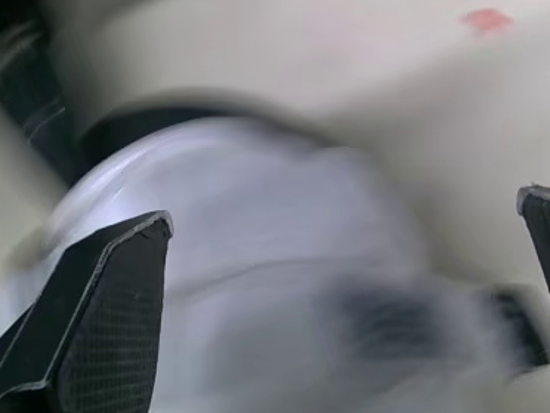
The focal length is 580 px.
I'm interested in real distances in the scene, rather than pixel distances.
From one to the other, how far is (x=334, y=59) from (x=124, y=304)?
0.556ft

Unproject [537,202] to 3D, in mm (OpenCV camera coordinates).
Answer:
(45, -1, 96)

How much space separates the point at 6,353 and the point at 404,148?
0.555 ft

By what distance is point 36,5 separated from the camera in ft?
0.786

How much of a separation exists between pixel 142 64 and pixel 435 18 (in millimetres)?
123

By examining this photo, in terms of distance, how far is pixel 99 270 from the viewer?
7.6 cm

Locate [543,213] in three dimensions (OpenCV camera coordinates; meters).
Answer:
(0.045, 0.001, 0.095)

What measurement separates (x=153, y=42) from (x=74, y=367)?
7.53 inches

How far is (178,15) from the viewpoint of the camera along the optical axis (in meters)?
0.241

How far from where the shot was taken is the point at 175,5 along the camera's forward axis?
0.798ft

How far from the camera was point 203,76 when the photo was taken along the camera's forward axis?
228 millimetres

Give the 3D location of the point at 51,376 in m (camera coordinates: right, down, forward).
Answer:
(-0.023, 0.018, 0.062)

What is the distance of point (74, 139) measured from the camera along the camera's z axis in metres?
0.216

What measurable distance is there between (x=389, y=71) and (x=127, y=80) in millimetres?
104

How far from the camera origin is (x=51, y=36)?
235 millimetres

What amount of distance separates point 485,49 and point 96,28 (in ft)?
0.527

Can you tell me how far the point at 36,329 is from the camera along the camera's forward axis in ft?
0.225

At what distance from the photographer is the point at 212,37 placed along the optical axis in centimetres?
23.6
